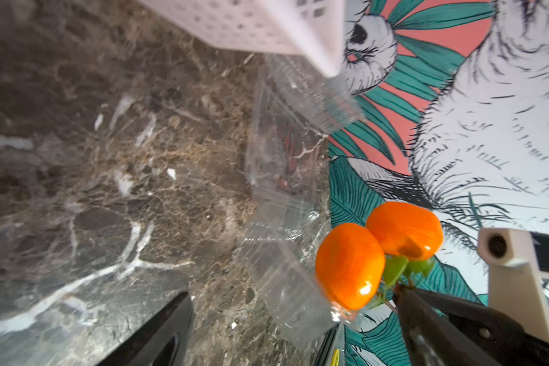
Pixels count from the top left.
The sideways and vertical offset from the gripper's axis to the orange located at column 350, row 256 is 4 cm to the right and 3 cm down.
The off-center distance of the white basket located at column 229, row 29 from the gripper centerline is 4 cm to the left.
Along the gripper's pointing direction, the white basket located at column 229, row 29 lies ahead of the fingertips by 10 cm.
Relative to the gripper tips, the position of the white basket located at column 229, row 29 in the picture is higher.
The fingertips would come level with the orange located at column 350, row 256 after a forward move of 6 cm.
